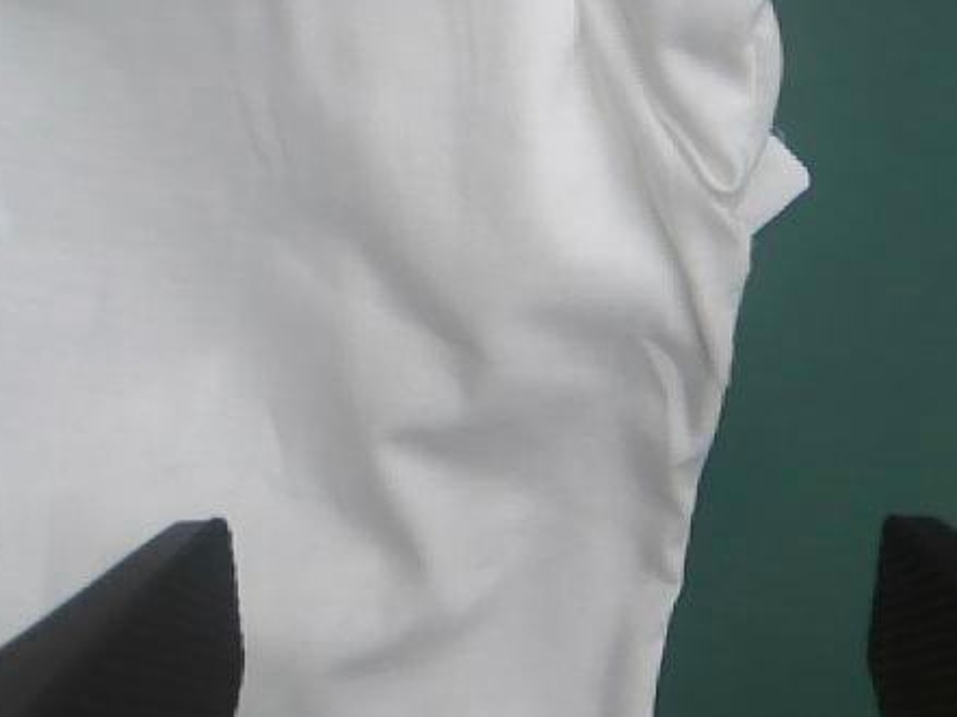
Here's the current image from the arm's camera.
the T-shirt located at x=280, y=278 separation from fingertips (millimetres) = 162
